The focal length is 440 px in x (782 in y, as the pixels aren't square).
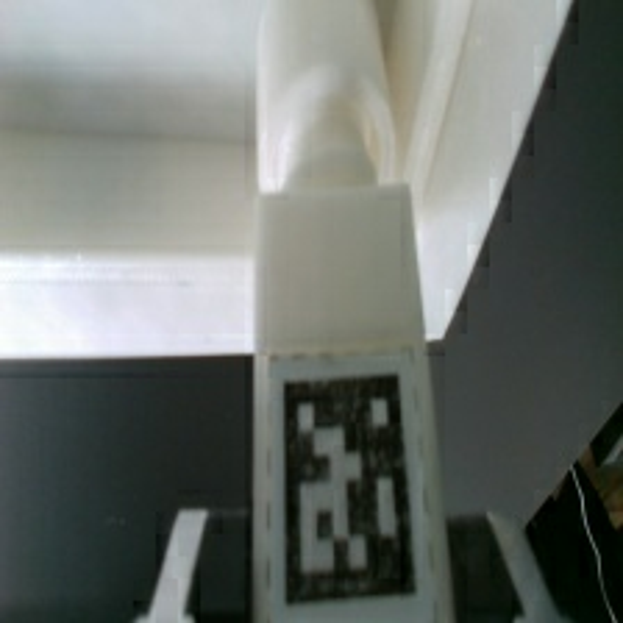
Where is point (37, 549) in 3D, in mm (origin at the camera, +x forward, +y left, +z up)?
(258, 163, -80)

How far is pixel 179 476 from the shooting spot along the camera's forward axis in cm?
23.2

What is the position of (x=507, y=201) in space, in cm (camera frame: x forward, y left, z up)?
(15.8, -6.9, 2.1)

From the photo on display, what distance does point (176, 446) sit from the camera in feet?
0.709

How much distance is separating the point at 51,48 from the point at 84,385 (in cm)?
9.7

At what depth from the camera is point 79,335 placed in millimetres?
118

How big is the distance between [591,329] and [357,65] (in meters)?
0.177

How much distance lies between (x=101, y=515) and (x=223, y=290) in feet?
0.574

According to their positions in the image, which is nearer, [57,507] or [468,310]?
[468,310]

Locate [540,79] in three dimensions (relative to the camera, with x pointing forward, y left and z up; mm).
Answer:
(100, -51, 29)

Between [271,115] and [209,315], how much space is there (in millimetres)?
48

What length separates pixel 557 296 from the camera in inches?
7.44

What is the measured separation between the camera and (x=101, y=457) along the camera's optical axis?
21.5 centimetres

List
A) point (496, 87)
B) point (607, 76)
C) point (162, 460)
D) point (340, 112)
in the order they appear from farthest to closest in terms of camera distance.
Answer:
point (162, 460)
point (607, 76)
point (496, 87)
point (340, 112)

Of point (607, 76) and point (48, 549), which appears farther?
point (48, 549)

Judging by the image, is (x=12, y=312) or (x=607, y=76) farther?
(x=607, y=76)

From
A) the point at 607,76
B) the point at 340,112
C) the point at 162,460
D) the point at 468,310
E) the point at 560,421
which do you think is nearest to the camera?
the point at 340,112

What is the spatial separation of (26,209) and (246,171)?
5.3 centimetres

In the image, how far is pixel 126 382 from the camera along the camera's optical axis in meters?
0.187

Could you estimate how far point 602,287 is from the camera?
190 millimetres

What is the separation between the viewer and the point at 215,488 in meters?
0.242

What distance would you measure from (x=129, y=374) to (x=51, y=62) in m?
0.089

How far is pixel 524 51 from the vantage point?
0.316 ft
